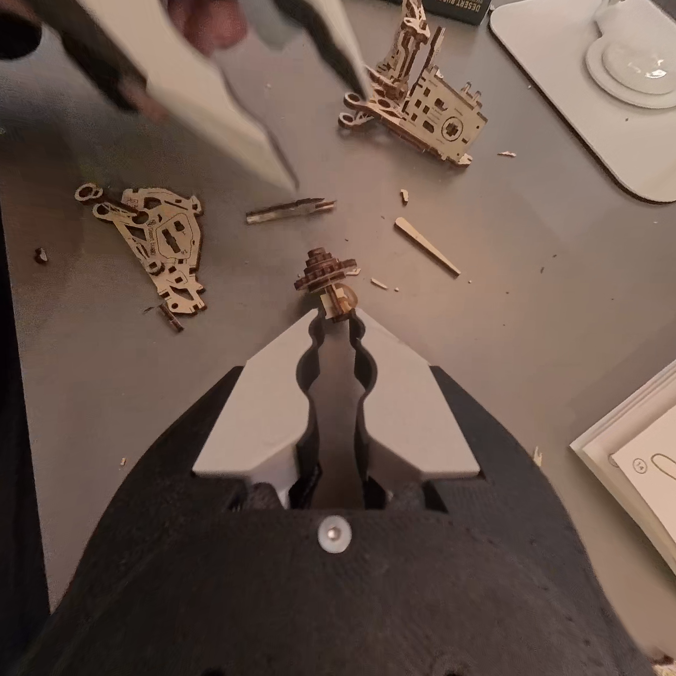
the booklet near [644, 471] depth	12.7 cm
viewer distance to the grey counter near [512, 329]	16.7 cm
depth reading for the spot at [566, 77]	23.0 cm
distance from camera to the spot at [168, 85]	10.6 cm
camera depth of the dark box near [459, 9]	24.5 cm
